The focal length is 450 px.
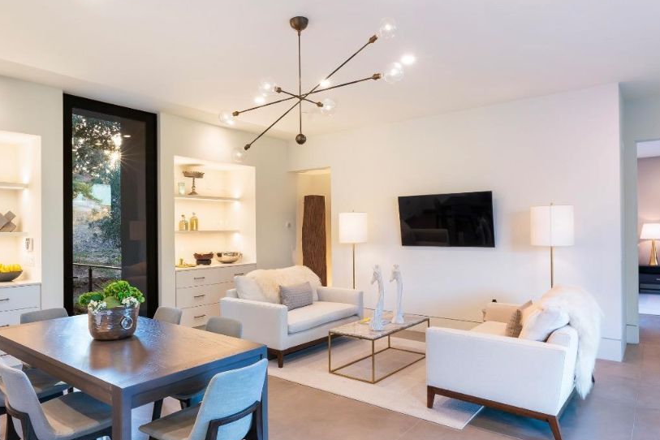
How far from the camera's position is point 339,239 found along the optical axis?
21.2 ft

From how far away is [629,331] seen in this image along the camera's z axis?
5.74m

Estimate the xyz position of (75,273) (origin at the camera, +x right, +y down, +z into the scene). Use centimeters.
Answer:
(-284, 60, 477)

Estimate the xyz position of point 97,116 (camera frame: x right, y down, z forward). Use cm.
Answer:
(-273, -121, 506)

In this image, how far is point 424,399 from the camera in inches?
147

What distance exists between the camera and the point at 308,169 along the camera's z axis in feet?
24.1

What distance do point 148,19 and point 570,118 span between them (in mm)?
4459

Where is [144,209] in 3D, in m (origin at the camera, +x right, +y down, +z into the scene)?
(-2.36, -0.14, 5.51)

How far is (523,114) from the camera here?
5539 millimetres

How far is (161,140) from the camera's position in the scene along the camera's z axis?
5.61 meters

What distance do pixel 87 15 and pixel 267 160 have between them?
415 centimetres

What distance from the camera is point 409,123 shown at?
20.9 ft

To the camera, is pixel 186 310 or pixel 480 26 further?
pixel 186 310

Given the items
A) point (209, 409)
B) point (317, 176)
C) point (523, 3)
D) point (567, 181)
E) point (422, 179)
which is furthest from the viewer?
point (317, 176)

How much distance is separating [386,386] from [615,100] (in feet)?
12.4

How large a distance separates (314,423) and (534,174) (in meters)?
3.87

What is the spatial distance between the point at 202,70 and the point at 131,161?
1.89 metres

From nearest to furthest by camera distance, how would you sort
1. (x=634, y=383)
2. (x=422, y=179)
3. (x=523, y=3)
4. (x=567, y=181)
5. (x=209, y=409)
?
1. (x=209, y=409)
2. (x=523, y=3)
3. (x=634, y=383)
4. (x=567, y=181)
5. (x=422, y=179)

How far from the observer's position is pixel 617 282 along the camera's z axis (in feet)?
16.4

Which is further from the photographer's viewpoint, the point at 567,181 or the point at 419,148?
the point at 419,148

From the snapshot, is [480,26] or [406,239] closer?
[480,26]

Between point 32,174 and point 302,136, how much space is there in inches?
119

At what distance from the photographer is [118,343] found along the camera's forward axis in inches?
96.2
